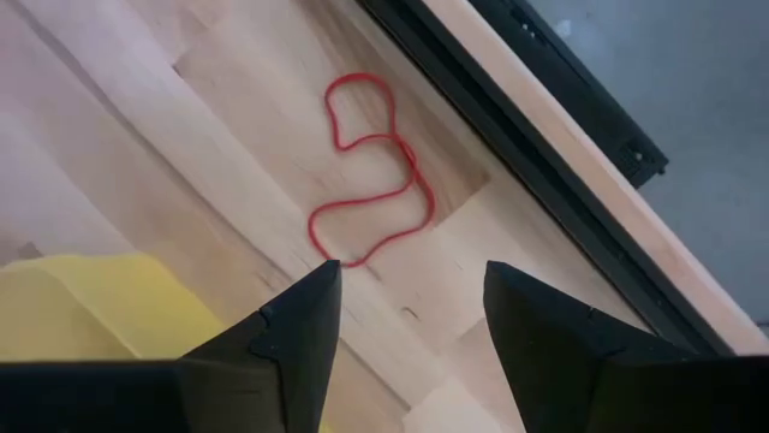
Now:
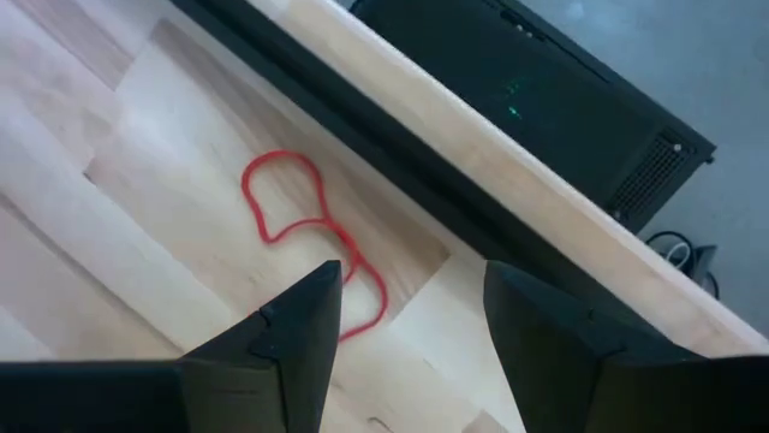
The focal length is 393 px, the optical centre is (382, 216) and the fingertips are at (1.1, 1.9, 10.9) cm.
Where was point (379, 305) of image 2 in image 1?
[425, 215]
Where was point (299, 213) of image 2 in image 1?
[371, 128]
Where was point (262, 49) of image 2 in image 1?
out of view
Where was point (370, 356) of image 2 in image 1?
[411, 255]
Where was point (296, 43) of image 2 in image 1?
out of view
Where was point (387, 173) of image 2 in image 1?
[459, 101]
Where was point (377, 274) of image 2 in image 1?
[428, 188]
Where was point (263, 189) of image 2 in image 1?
[342, 103]
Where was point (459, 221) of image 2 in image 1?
[510, 148]
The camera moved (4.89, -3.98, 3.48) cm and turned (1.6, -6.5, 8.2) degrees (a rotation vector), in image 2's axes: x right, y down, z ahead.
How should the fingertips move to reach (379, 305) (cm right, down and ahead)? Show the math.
In image 1: (425, 215)
Lens distortion: small
Corrected for the turn = (425, 215) rotated by (-1.6, 6.5, -8.2) degrees = (471, 217)
Disparity in x = 471 - 379 = 92 px
Pixels from centre = 471 - 382 = 89 px
Depth = (focal length · move right - pixels from centre · move ahead) / disparity = (393 · 4.89 - 89 · 3.48) / 92 = (1921.77 - 309.72) / 92 = 1612.05 / 92 = 17.5 cm
Right of the camera = (x - centre x) · depth / focal length = (379 - 382) · 17.5 / 393 = -0.1 cm
Down from the camera = (y - centre y) · depth / focal length = (305 - 216) · 17.5 / 393 = 4.0 cm
From the fingertips = (right, down, depth) - fingertips = (-0.1, 4.0, 17.5) - (1.1, 1.9, 10.9) = (-1.2, 2.1, 6.6) cm
Between the fingers? no
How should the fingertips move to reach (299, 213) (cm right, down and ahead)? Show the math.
In image 1: (371, 128)
Lens distortion: small
Corrected for the turn = (371, 128) rotated by (-1.6, 6.5, -8.2) degrees = (404, 139)
Disparity in x = 404 - 299 = 105 px
Pixels from centre = 404 - 382 = 22 px
Depth = (focal length · move right - pixels from centre · move ahead) / disparity = (393 · 4.89 - 22 · 3.48) / 105 = (1921.77 - 76.56) / 105 = 1845.21 / 105 = 17.6 cm
Right of the camera = (x - centre x) · depth / focal length = (299 - 382) · 17.6 / 393 = -3.7 cm
Down from the camera = (y - centre y) · depth / focal length = (213 - 216) · 17.6 / 393 = -0.1 cm
From the fingertips = (right, down, depth) - fingertips = (-3.7, -0.1, 17.6) - (1.1, 1.9, 10.9) = (-4.8, -2.0, 6.7) cm
Between the fingers? no
